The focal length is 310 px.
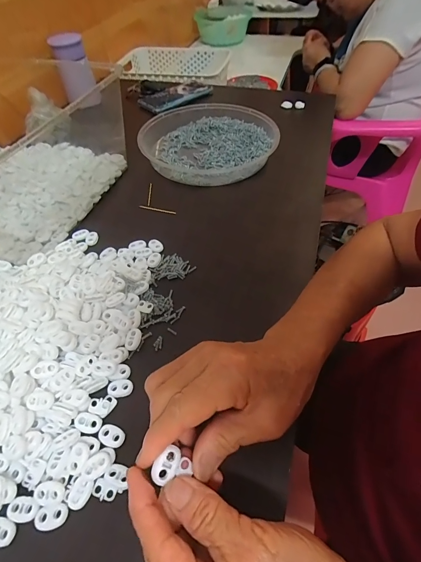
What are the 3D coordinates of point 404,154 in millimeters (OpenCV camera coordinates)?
(640, -419, 1003)

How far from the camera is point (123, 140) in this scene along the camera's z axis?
1.653 feet

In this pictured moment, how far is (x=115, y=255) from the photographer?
1.250 feet

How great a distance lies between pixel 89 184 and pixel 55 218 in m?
0.076

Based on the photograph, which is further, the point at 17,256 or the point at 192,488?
the point at 17,256

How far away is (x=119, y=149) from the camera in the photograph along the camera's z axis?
0.514m

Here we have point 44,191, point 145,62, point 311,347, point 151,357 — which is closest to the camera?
point 311,347

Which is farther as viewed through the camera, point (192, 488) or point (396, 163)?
point (396, 163)

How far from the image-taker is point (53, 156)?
0.506 metres

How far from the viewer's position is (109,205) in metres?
0.460

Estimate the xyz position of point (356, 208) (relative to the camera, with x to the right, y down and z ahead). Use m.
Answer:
(0.733, -0.366, 1.531)

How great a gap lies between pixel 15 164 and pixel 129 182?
0.186m

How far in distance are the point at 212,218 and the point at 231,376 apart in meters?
0.302

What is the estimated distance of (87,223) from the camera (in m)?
0.441

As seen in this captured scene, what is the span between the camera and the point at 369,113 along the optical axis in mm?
931

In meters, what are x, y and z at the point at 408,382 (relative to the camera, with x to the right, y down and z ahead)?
(0.173, 0.089, 0.271)

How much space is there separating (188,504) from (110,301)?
205mm

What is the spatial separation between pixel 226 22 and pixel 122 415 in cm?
163.8

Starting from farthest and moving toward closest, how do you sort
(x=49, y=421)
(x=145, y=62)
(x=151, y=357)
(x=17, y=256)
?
(x=145, y=62)
(x=17, y=256)
(x=151, y=357)
(x=49, y=421)

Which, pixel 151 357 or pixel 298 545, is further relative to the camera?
pixel 151 357

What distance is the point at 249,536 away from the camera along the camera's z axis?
0.157 m

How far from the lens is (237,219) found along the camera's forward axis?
437 millimetres

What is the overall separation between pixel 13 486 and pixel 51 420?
1.91 inches
